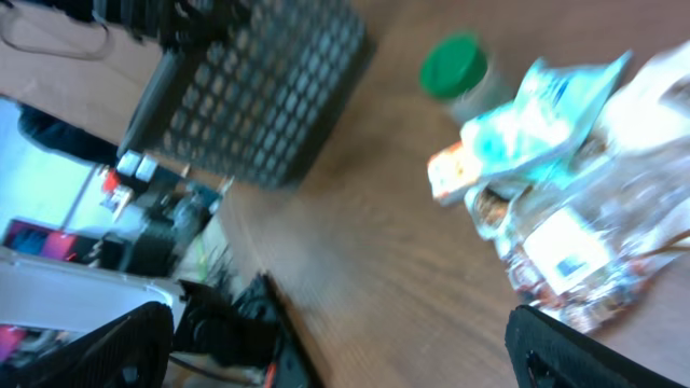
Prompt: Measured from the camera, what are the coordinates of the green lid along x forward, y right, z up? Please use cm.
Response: (32.7, 10.6, 11.7)

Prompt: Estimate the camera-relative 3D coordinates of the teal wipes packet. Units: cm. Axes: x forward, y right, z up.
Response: (26.8, 14.0, 4.2)

